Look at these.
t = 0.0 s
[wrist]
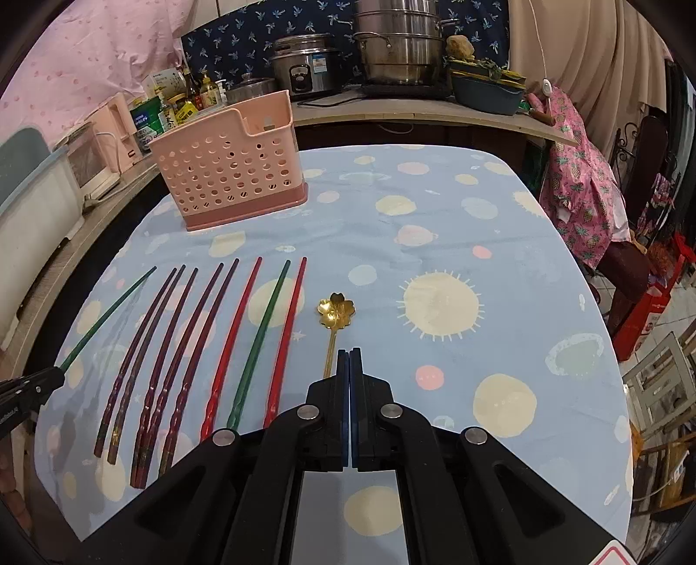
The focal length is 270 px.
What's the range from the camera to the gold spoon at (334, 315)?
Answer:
20.4 centimetres
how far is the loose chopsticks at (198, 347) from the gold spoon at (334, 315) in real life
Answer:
12.3 centimetres
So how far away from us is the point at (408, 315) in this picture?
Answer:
20.3 centimetres
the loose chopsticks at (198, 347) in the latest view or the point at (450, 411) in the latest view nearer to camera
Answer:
the point at (450, 411) in the latest view
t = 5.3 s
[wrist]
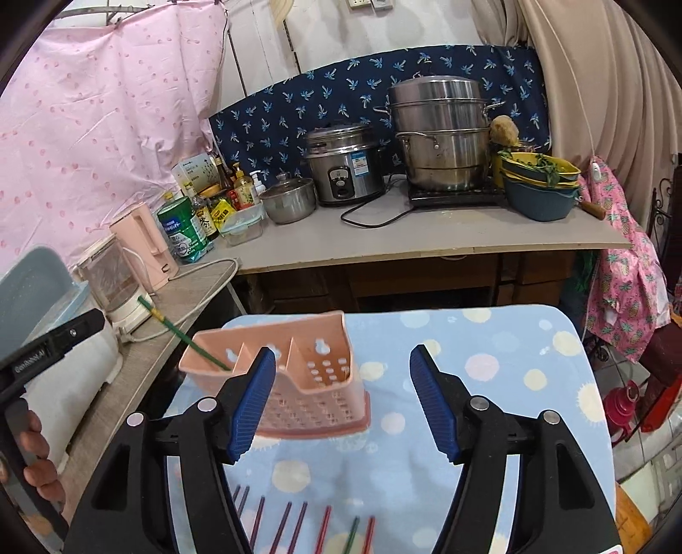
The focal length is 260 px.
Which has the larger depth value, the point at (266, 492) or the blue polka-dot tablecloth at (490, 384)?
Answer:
the blue polka-dot tablecloth at (490, 384)
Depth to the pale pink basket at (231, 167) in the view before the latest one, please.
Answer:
27.6 centimetres
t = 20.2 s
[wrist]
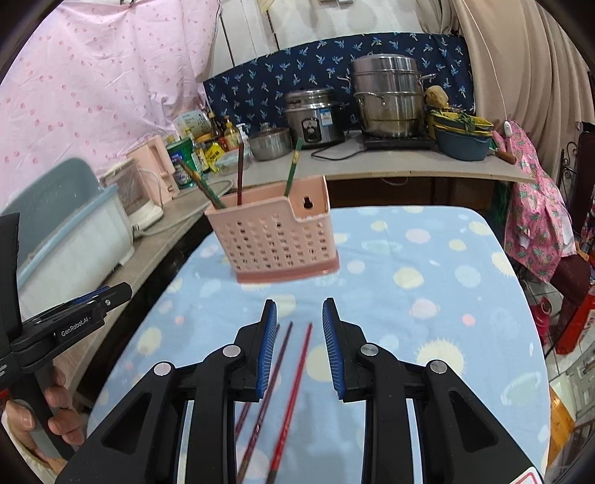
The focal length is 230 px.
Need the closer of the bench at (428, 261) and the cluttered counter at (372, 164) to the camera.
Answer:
the bench
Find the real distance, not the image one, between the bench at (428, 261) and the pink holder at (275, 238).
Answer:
25.0 centimetres
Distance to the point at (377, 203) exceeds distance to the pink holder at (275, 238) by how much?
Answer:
42.6 centimetres
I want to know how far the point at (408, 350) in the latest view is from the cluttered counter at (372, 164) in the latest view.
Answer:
57.7 centimetres
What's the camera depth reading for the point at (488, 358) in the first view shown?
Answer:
17.0 centimetres
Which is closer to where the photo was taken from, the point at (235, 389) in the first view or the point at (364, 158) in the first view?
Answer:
the point at (235, 389) in the first view
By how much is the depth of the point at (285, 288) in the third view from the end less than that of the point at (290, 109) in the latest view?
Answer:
58.7 centimetres
